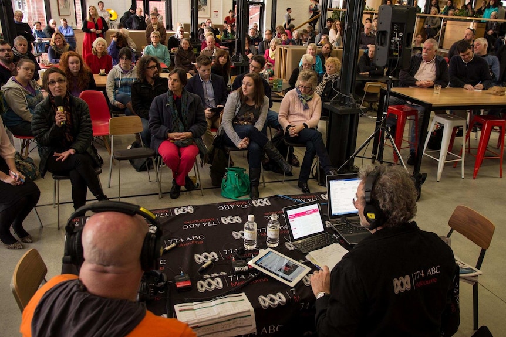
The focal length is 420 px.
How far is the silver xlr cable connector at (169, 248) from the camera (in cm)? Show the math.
Edges: (161, 252), (177, 243)
Physical size ≈ 9.4 cm
Size in the image = √((177 − 161)² + (252 − 243)²) = 18 px
Distance = focal length × physical size / size in the image = 420 × 9.4 / 18 = 219.3 cm
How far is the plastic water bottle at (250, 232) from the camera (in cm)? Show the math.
Edges: (250, 214), (250, 250)
Physical size ≈ 19.2 cm
Size in the image = 250 − 214 = 36 px
Distance = focal length × physical size / size in the image = 420 × 19.2 / 36 = 224.0 cm
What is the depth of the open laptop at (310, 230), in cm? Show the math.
Edges: (299, 203), (317, 249)
Physical size ≈ 27.4 cm
Size in the image = √((317 − 299)² + (249 − 203)²) = 49 px
Distance = focal length × physical size / size in the image = 420 × 27.4 / 49 = 234.9 cm
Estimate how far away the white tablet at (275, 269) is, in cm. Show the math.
Edges: (256, 255), (302, 278)
Physical size ≈ 25.0 cm
Size in the image = √((302 − 256)² + (278 − 255)²) = 51 px
Distance = focal length × physical size / size in the image = 420 × 25.0 / 51 = 205.9 cm
